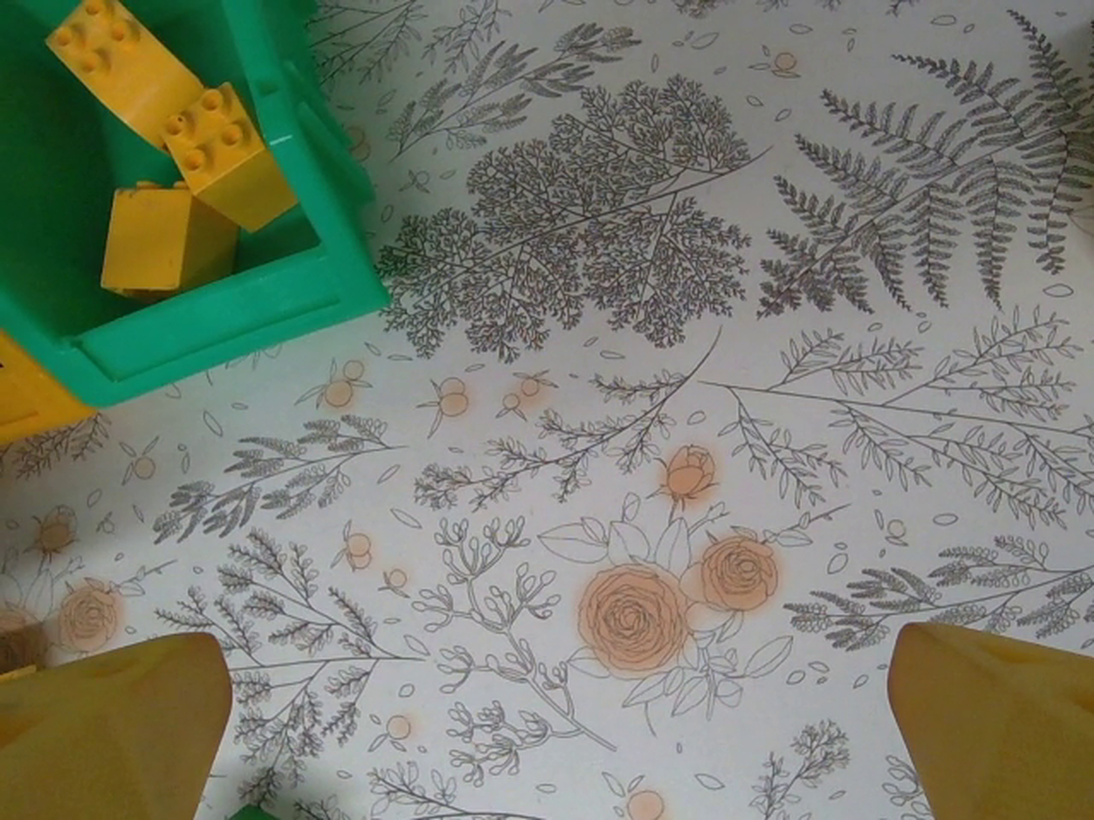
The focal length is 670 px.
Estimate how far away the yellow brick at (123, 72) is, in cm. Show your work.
Actual size ≈ 3.0 cm
Edge pixels: (100, 98), (155, 40)
Apparent size = √((155 - 100)² + (98 - 40)²) = 80 px
Depth = focal length × actual size / apparent size = 670 × 3.0 / 80 = 25.1 cm
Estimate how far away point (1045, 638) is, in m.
0.222
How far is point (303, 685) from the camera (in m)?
0.256
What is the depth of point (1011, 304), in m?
0.234
